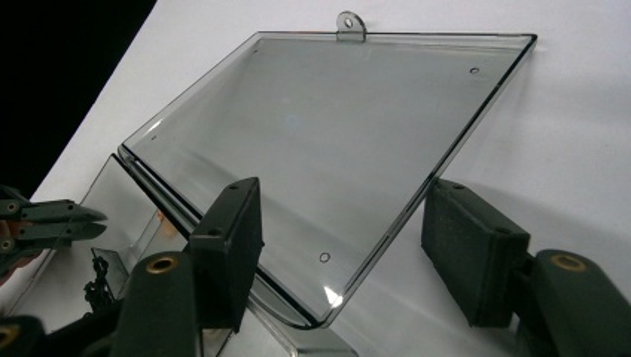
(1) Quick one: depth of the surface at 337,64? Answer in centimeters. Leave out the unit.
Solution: 18
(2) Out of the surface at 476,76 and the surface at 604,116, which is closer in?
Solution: surface at 604,116
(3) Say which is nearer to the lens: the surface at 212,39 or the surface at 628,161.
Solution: surface at 628,161
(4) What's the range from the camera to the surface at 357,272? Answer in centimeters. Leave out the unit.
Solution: 12
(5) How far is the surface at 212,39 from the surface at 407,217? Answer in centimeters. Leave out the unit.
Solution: 26
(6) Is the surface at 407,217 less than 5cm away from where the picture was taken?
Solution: Nope
